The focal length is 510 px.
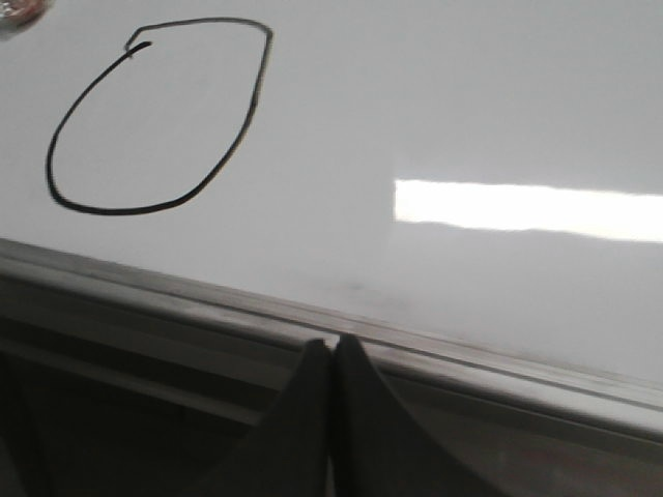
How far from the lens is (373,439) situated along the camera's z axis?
74 millimetres

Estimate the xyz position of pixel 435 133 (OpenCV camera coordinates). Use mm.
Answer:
(51, -54, 261)

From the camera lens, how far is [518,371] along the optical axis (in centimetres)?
20.8

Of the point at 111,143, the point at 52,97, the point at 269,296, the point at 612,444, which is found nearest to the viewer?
the point at 612,444

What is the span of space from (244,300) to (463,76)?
0.163 metres

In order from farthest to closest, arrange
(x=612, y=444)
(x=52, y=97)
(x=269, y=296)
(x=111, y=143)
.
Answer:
(x=52, y=97) > (x=111, y=143) > (x=269, y=296) > (x=612, y=444)

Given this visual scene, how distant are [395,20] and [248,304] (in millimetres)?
183

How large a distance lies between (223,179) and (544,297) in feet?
0.559

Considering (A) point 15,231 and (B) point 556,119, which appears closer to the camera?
(B) point 556,119

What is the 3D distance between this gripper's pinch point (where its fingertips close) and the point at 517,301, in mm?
129

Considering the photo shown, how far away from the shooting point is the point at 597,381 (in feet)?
0.663

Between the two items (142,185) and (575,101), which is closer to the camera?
(575,101)

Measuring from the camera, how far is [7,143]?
315 millimetres

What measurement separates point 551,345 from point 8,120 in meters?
0.338

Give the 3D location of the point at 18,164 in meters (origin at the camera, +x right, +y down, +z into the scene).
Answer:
(-0.190, -0.044, 0.307)

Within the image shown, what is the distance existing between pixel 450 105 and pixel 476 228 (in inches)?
2.79

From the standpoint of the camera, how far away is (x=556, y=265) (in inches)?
8.77

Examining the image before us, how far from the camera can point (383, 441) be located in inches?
2.92

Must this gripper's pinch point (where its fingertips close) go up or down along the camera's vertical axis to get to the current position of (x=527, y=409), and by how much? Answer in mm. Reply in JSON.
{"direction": "down", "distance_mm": 37}

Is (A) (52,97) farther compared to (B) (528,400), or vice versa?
(A) (52,97)

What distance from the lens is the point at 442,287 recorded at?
22.9 cm

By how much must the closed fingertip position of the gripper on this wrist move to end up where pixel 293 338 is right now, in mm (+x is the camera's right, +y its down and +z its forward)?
(-20, 14, 114)

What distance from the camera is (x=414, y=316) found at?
0.227 meters

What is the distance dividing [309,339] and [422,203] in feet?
0.278

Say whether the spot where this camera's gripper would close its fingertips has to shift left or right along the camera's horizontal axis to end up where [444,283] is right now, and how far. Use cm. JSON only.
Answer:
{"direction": "right", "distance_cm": 4.9}

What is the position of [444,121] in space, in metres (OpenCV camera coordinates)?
(0.056, -0.060, 0.262)

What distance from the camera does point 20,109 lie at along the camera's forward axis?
12.82 inches
